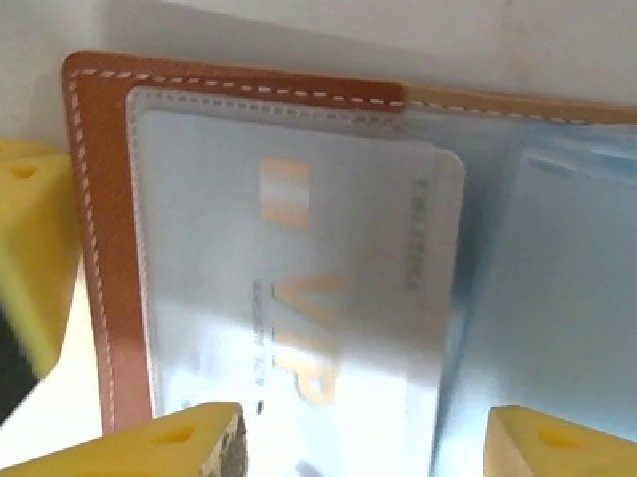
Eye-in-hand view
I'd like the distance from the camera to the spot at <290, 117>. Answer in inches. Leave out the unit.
3.9

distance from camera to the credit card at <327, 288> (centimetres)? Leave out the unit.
10.8

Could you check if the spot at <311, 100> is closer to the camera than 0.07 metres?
No.

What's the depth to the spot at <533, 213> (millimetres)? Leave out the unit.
99

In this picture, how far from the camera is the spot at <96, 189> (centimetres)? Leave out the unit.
11.6

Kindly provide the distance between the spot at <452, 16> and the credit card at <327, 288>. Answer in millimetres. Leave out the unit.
49

